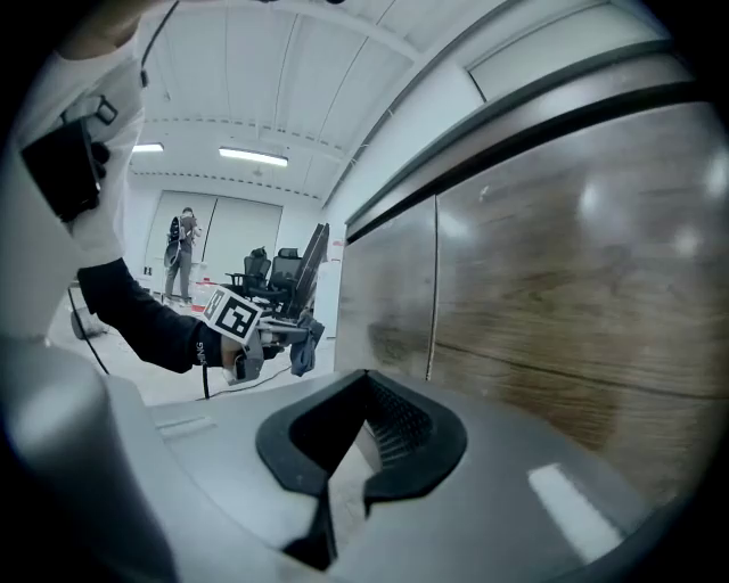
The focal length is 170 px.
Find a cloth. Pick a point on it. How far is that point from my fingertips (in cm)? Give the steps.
Where the fingertips would meet: pixel (361, 366), depth ≈ 10.7 cm
Cloth: pixel (302, 351), depth ≈ 32.4 cm
Forward = object depth - fingertip depth = 32.4 - 10.7 = 21.7 cm
Right of the fingertips ≈ -13.5 cm
Down from the fingertips ≈ 8.0 cm
Straight-line distance = √(forward² + right² + down²) = √(21.7² + (-13.5)² + 8.0²) = 26.8 cm
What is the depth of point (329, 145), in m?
2.20
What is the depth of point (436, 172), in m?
0.22
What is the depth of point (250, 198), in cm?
304.3
